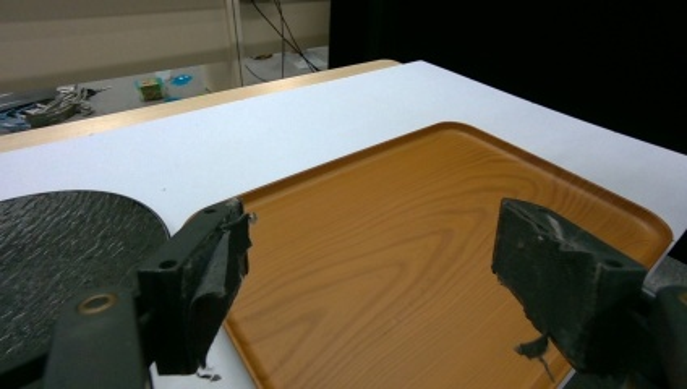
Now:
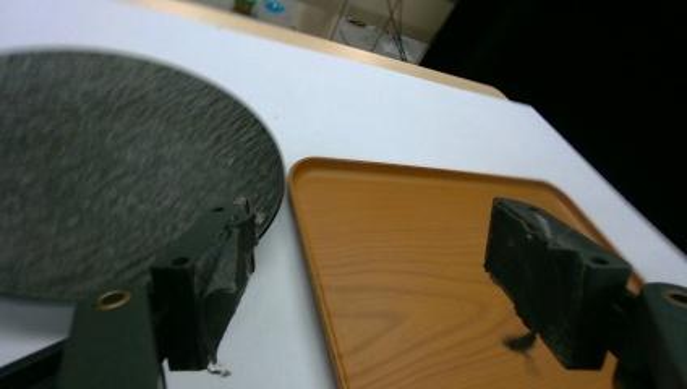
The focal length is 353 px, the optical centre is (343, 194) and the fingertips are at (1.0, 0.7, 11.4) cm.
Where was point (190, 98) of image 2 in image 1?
[66, 213]
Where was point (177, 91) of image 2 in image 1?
[52, 213]
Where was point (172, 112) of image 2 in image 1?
[53, 234]
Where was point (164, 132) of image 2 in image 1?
[49, 255]
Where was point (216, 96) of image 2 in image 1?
[91, 199]
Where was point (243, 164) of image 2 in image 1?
[135, 248]
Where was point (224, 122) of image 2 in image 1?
[105, 219]
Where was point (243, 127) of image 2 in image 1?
[125, 214]
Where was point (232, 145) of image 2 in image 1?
[118, 236]
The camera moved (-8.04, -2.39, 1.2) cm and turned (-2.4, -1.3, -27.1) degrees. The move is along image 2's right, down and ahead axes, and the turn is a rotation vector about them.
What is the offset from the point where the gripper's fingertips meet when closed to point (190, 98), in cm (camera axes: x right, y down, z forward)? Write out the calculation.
In image 1: (66, 213)
Lens distortion: small
With the camera's turn undone = (66, 213) rotated by (2.4, 1.3, 27.1) degrees = (102, 74)
Disparity in x = 102 − 190 = -88 px
Pixels from centre = 102 − 343 = -241 px
Depth = (focal length × move right − pixels from centre × move ahead) ÷ disparity = (353 × (-8.04) − (-241) × 1.2) ÷ (-88) = (-2838.12 − (-289.2)) ÷ (-88) = -2548.92 ÷ (-88) = 29.0 cm
Right of the camera ≈ -12.7 cm
Down from the camera ≈ -8.0 cm
Offset = (right, down, depth) − fingertips = (-12.7, -8.0, 29.0) − (1.0, 0.7, 11.4) = (-13.7, -8.7, 17.6) cm
Is that point where the fingertips would close? no
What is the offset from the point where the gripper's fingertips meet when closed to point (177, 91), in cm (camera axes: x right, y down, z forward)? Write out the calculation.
In image 1: (52, 213)
Lens distortion: small
With the camera's turn undone = (52, 213) rotated by (2.4, 1.3, 27.1) degrees = (89, 67)
Disparity in x = 89 − 177 = -88 px
Pixels from centre = 89 − 343 = -254 px
Depth = (focal length × move right − pixels from centre × move ahead) ÷ disparity = (353 × (-8.04) − (-254) × 1.2) ÷ (-88) = (-2838.12 − (-304.8)) ÷ (-88) = -2533.32 ÷ (-88) = 28.8 cm
Right of the camera = (x − centre x) × depth ÷ focal length = (177 − 343) × 28.8 ÷ 353 = -13.5 cm
Down from the camera = (y − centre y) × depth ÷ focal length = (91 − 194) × 28.8 ÷ 353 = -8.4 cm
Offset = (right, down, depth) − fingertips = (-13.5, -8.4, 28.8) − (1.0, 0.7, 11.4) = (-14.5, -9.1, 17.4) cm
Is that point where the fingertips would close? no
